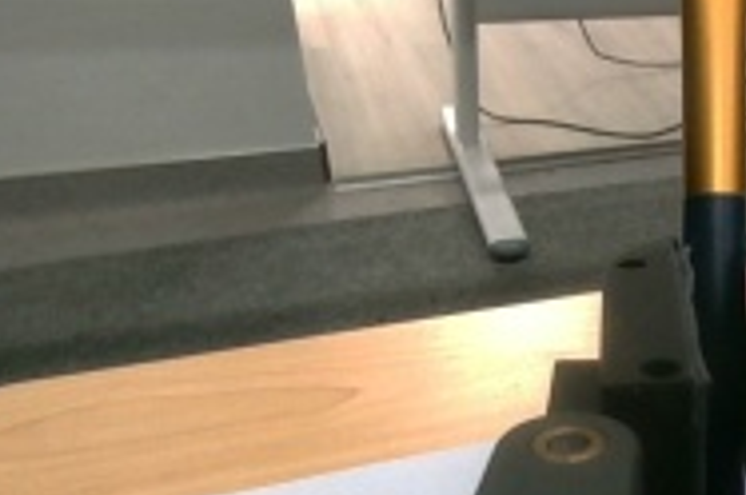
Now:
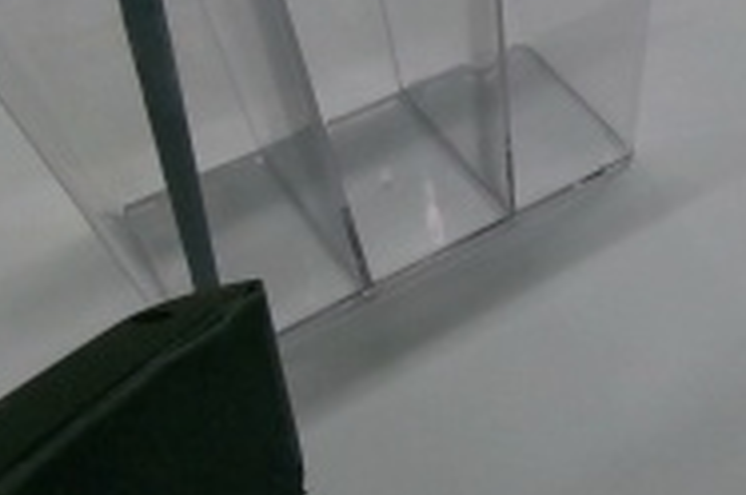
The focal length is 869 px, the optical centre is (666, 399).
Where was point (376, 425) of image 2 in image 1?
out of view
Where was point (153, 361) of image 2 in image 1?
on the gripper
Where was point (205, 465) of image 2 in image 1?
on the gripper
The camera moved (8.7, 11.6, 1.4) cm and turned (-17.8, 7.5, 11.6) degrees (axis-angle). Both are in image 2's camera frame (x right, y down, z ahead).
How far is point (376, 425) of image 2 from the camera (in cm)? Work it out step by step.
Match in image 1: out of view, so can't triangulate
Estimated depth ≈ 19.4 cm
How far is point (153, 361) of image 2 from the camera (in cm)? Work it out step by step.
Match in image 1: it moves with the camera, so can't triangulate
Estimated depth ≈ 7.0 cm
